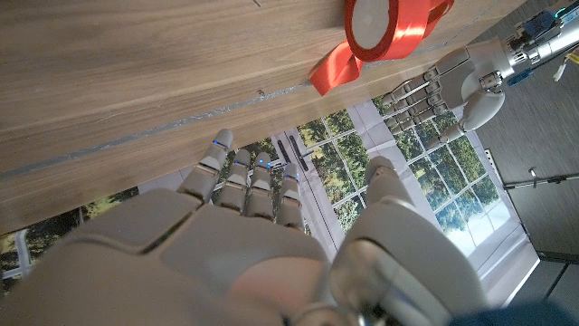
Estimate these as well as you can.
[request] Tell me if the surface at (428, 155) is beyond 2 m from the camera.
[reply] No.
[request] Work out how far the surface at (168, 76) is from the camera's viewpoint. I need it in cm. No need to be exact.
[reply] About 24 cm.
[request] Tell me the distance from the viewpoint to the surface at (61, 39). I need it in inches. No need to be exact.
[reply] About 6 in.
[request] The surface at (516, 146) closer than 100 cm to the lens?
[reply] No.
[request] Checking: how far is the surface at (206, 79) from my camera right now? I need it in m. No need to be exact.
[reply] About 0.27 m.
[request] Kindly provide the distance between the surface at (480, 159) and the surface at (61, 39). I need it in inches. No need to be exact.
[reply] About 51 in.
